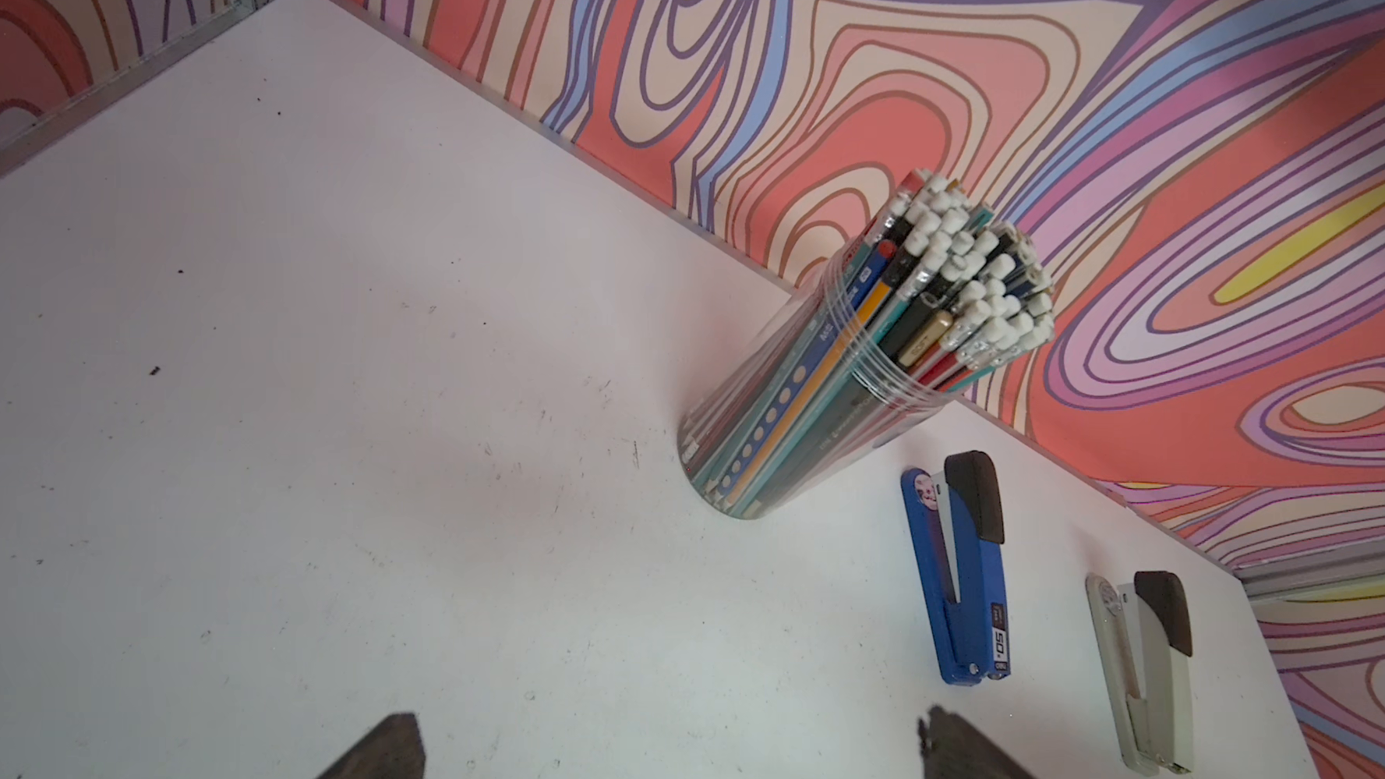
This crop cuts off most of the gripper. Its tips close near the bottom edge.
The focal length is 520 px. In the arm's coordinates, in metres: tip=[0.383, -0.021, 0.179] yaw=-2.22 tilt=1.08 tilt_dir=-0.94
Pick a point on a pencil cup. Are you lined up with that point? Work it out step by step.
Pencil cup: at (817, 399)
Spot straight below the gripper: (485, 766)
Offset right in the image ≈ 0.103 m
Offset up in the image ≈ 0.136 m
Image right, in the arm's axes = (cos(yaw), sin(yaw)) = (cos(-2.22), sin(-2.22)) = (-0.605, -0.797)
Image up, in the arm's axes = (-sin(yaw), cos(yaw)) = (0.797, -0.605)
Move = offset right × image right + offset up × image up = 0.103 × (-0.605, -0.797) + 0.136 × (0.797, -0.605) = (0.046, -0.164) m
New position = tip + move = (0.383, -0.021) + (0.046, -0.164) = (0.429, -0.185) m
Length of the move = √(0.046² + (-0.164)²) = 0.170 m
Lined up (within 0.02 m)? 0.170 ≥ 0.02, so no
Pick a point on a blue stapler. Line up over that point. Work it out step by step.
Blue stapler: at (953, 503)
Spot straight below the gripper: (485, 766)
Offset right in the image ≈ 0.293 m
Offset up in the image ≈ 0.155 m
Image right, in the arm's axes = (cos(yaw), sin(yaw)) = (cos(-2.22), sin(-2.22)) = (-0.605, -0.797)
Image up, in the arm's axes = (-sin(yaw), cos(yaw)) = (0.797, -0.605)
Move = offset right × image right + offset up × image up = 0.293 × (-0.605, -0.797) + 0.155 × (0.797, -0.605) = (-0.054, -0.327) m
New position = tip + move = (0.383, -0.021) + (-0.054, -0.327) = (0.329, -0.348) m
Length of the move = √((-0.054)² + (-0.327)²) = 0.331 m
Already lined up (within 0.02 m)? 0.331 ≥ 0.02, so no
